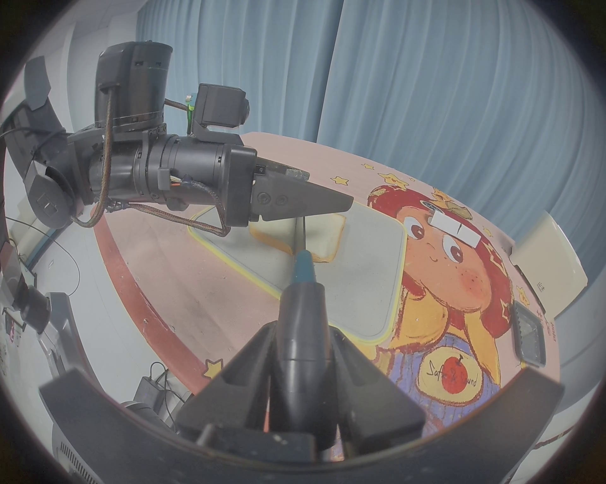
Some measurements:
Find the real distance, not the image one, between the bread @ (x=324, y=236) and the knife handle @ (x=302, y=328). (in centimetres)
Around 13.0 cm, point to point.
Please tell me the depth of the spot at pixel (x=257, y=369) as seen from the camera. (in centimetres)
The depth is 5.2 cm.
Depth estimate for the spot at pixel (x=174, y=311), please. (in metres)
Depth: 0.115 m.
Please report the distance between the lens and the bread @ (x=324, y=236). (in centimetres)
It's about 18.5 cm away.
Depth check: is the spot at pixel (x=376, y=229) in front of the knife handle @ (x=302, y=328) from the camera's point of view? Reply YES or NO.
NO
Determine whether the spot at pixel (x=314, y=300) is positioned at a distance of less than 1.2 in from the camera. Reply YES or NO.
NO
